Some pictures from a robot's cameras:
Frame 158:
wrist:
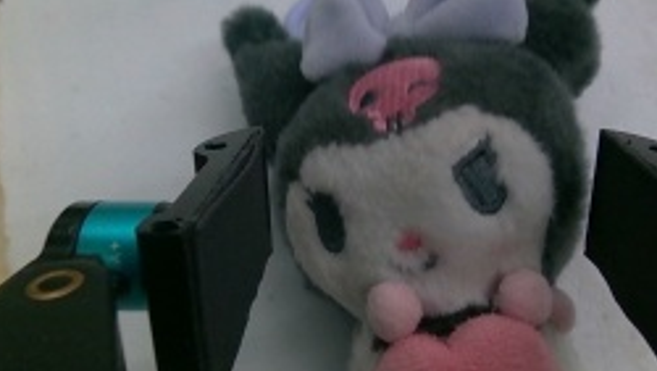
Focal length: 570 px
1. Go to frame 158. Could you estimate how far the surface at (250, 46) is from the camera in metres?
0.138 m.
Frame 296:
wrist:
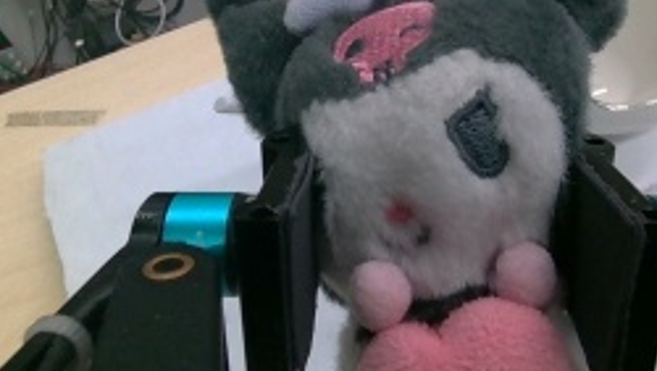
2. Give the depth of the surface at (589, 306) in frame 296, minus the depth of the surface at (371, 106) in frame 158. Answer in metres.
-0.023 m.
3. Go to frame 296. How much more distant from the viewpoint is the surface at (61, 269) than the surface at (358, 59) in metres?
0.258 m.
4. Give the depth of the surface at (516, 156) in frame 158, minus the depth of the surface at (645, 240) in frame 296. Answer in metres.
0.024 m.
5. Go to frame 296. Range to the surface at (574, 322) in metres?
0.085 m.
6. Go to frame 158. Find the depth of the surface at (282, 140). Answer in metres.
0.093 m.
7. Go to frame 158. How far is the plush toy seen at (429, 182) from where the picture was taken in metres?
0.094 m.
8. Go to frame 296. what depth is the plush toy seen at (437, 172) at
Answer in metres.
0.080 m.
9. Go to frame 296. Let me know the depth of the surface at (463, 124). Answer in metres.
0.078 m.
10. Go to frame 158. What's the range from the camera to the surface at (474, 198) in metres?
0.093 m.
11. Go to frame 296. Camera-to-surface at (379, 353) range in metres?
0.079 m.
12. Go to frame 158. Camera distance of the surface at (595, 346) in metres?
0.131 m.
